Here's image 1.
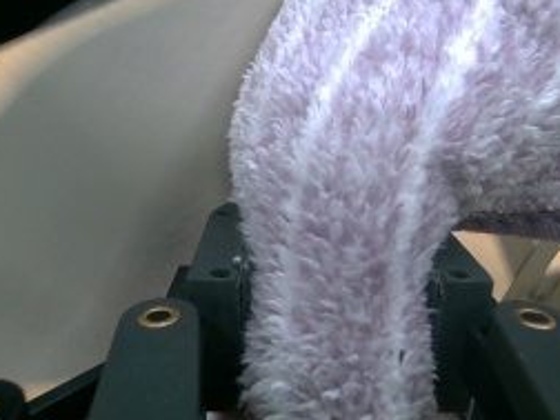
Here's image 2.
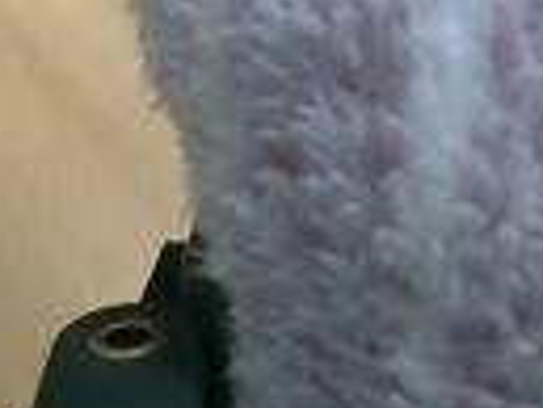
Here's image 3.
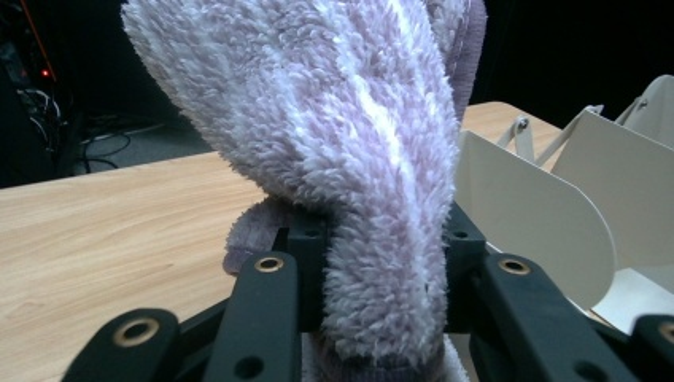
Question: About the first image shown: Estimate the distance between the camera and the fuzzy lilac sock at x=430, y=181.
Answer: 0.079 m

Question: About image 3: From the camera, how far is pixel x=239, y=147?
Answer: 0.084 m

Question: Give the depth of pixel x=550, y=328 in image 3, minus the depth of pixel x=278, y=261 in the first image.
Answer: -0.028 m

